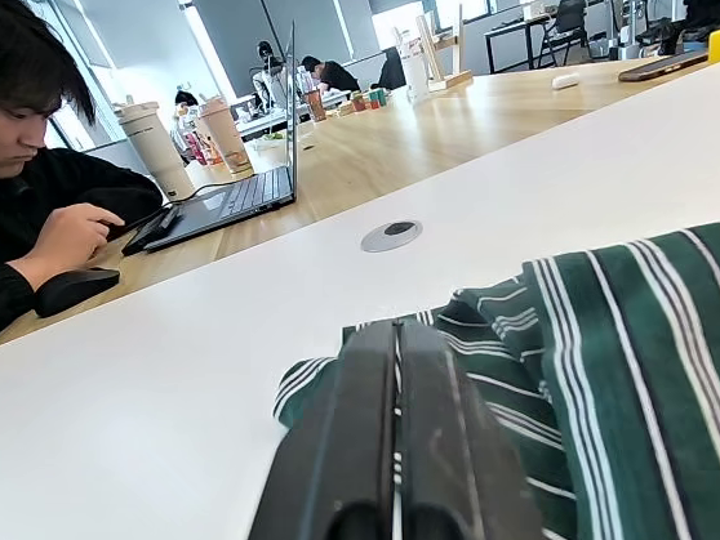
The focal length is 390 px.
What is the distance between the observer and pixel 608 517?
0.099 m

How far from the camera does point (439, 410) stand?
6.3 cm

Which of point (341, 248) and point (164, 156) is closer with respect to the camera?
point (341, 248)

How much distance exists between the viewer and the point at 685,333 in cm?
13.0

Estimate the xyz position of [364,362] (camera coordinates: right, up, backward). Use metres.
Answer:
(0.001, -0.018, -0.075)

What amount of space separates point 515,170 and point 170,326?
33.8cm

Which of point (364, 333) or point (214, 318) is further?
point (214, 318)

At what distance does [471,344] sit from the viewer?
172mm

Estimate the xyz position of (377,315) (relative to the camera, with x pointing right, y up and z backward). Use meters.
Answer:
(0.011, -0.029, -0.247)

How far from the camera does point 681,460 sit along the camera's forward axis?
104 mm

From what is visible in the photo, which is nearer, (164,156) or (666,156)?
(666,156)

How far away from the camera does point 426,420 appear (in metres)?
0.062

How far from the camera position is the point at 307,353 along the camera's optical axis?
0.236m

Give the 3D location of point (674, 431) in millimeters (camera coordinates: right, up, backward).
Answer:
(96, -49, -111)

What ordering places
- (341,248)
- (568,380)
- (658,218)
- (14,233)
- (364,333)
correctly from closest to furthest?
(364,333) < (568,380) < (658,218) < (341,248) < (14,233)

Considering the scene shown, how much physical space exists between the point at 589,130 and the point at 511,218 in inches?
7.63

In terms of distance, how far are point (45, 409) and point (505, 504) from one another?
12.94 inches

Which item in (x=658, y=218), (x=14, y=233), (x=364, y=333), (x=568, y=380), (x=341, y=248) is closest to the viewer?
(x=364, y=333)

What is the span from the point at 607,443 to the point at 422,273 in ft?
0.544

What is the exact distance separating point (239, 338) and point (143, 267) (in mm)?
318

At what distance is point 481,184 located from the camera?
373 mm

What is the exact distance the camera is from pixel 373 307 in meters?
0.256
